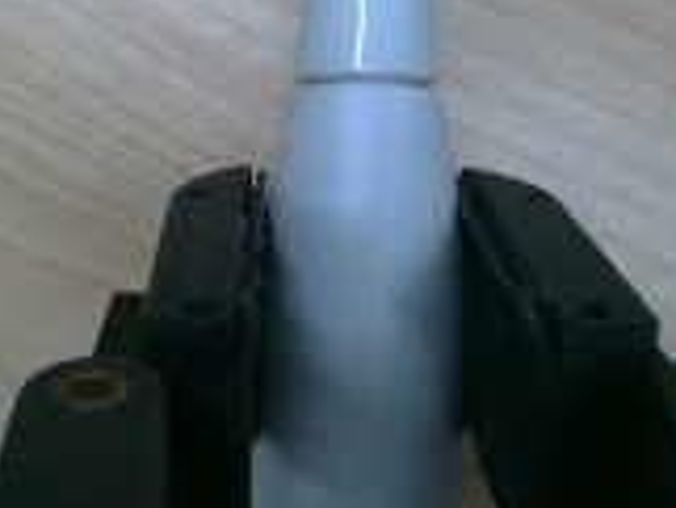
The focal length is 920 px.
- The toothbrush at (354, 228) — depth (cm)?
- Looking through the camera, the toothbrush at (354, 228) is about 8.7 cm away.
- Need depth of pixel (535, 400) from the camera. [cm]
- From the viewpoint of this photo, pixel (535, 400) is 7.7 cm away.
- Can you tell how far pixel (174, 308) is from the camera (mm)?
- Relative to the camera, pixel (174, 308) sits at a depth of 74 mm.
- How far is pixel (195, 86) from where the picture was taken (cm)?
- The distance from the camera to pixel (195, 86) is 11.9 cm.
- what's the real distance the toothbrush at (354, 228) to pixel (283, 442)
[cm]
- From the toothbrush at (354, 228) to pixel (283, 442) it is 2.2 cm.
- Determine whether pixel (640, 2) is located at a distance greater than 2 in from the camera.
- Yes
